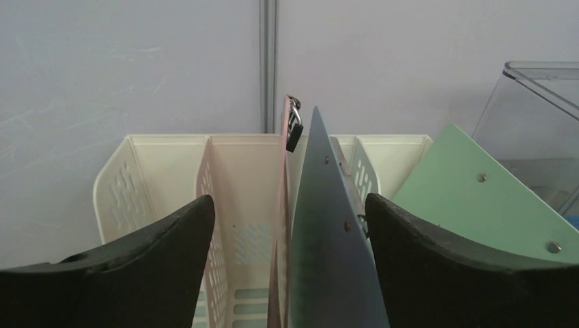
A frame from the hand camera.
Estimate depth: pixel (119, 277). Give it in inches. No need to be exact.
about 3 in
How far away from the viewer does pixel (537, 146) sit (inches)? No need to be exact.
about 13 in
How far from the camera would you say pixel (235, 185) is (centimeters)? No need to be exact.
about 34 cm
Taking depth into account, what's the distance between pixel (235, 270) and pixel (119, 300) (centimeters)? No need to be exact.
about 40 cm
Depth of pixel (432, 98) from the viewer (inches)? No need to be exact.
about 24 in
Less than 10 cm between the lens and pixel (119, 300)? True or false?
true
